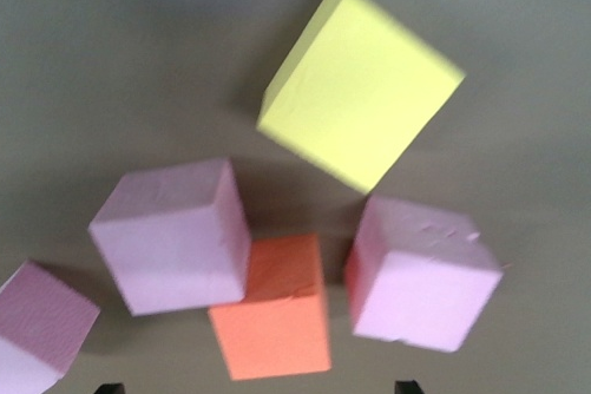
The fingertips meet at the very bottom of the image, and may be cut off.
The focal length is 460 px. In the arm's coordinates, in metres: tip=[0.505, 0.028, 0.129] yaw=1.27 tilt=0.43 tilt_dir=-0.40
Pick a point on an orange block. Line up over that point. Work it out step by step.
Orange block: at (271, 334)
Spot straight below the gripper: (280, 203)
Offset right in the image ≈ -0.002 m
Offset up in the image ≈ -0.050 m
Image right, in the arm's axes = (cos(yaw), sin(yaw)) = (cos(1.27), sin(1.27)) = (0.296, 0.955)
Image up, in the arm's axes = (-sin(yaw), cos(yaw)) = (-0.955, 0.296)
Move = offset right × image right + offset up × image up = -0.002 × (0.296, 0.955) + (-0.050) × (-0.955, 0.296) = (0.047, -0.017) m
New position = tip + move = (0.505, 0.028) + (0.047, -0.017) = (0.552, 0.011) m
Length of the move = √(0.047² + (-0.017)²) = 0.050 m
Lined up already (within 0.02 m)? 0.050 ≥ 0.02, so no
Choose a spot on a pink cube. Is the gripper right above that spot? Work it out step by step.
Pink cube: at (421, 275)
Spot straight below the gripper: (280, 203)
Offset right in the image ≈ 0.075 m
Offset up in the image ≈ -0.008 m
Image right, in the arm's axes = (cos(yaw), sin(yaw)) = (cos(1.27), sin(1.27)) = (0.296, 0.955)
Image up, in the arm's axes = (-sin(yaw), cos(yaw)) = (-0.955, 0.296)
Move = offset right × image right + offset up × image up = 0.075 × (0.296, 0.955) + (-0.008) × (-0.955, 0.296) = (0.030, 0.069) m
New position = tip + move = (0.505, 0.028) + (0.030, 0.069) = (0.535, 0.097) m
Length of the move = √(0.030² + 0.069²) = 0.075 m
Lined up (within 0.02 m)? 0.075 ≥ 0.02, so no
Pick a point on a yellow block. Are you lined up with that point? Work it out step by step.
Yellow block: at (358, 86)
Spot straight below the gripper: (280, 203)
Offset right in the image ≈ 0.036 m
Offset up in the image ≈ 0.087 m
Image right, in the arm's axes = (cos(yaw), sin(yaw)) = (cos(1.27), sin(1.27)) = (0.296, 0.955)
Image up, in the arm's axes = (-sin(yaw), cos(yaw)) = (-0.955, 0.296)
Move = offset right × image right + offset up × image up = 0.036 × (0.296, 0.955) + 0.087 × (-0.955, 0.296) = (-0.072, 0.060) m
New position = tip + move = (0.505, 0.028) + (-0.072, 0.060) = (0.433, 0.088) m
Length of the move = √((-0.072)² + 0.060²) = 0.094 m
Lined up (within 0.02 m)? 0.094 ≥ 0.02, so no
